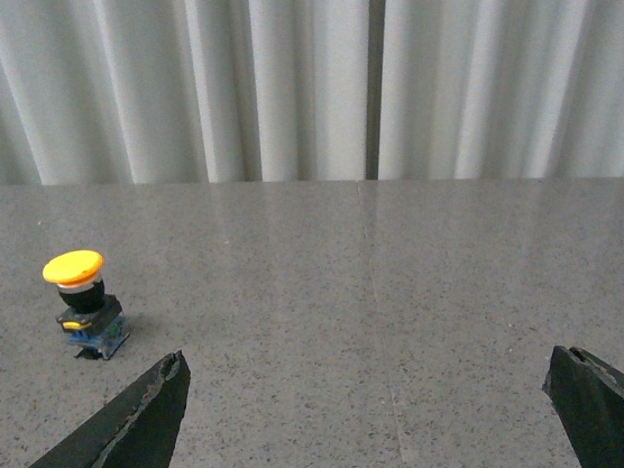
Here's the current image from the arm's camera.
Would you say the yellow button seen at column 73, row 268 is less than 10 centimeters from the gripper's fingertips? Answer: nope
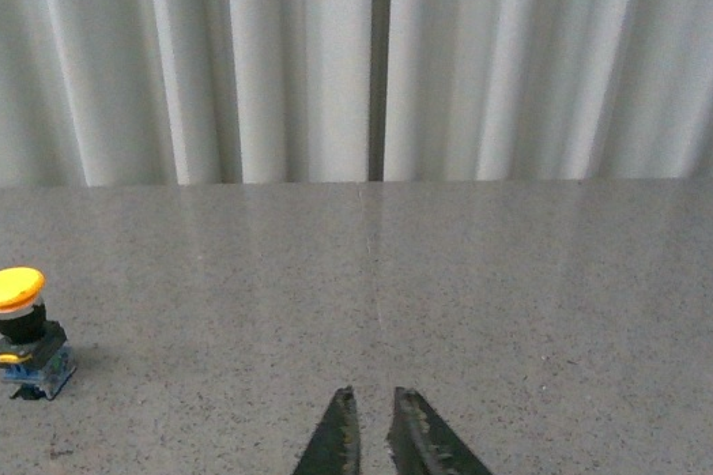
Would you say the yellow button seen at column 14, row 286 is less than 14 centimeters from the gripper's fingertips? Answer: nope
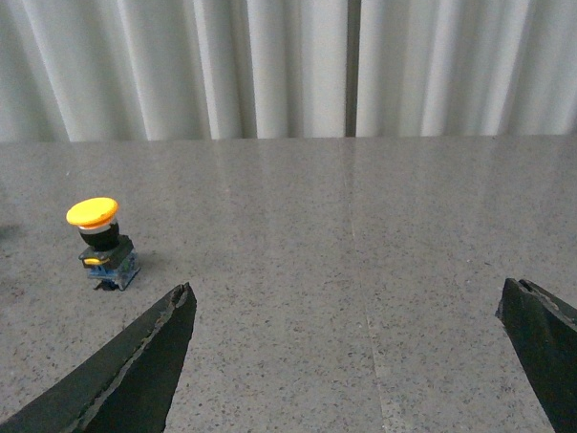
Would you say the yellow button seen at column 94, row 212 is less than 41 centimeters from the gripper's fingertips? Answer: yep
